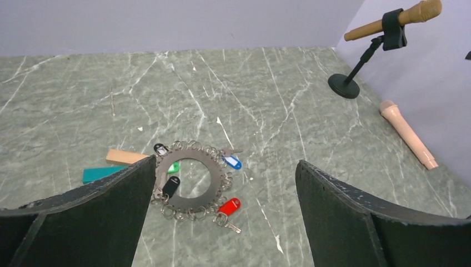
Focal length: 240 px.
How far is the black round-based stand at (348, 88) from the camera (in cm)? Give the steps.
True size ≈ 10.7 cm
Endpoints: (330, 77), (358, 95)
Size in the image = √((358 − 330)² + (95 − 77)²) = 33 px
Depth = focal length × true size ÷ size in the image = 240 × 10.7 ÷ 33 = 77.8 cm
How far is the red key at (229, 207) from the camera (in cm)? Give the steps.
True size ≈ 4.0 cm
Endpoints: (222, 213), (239, 200)
Size in the image = √((239 − 222)² + (213 − 200)²) = 21 px
Depth = focal length × true size ÷ size in the image = 240 × 4.0 ÷ 21 = 45.7 cm
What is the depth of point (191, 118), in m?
0.565
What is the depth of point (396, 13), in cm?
60.9
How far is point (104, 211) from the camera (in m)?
0.090
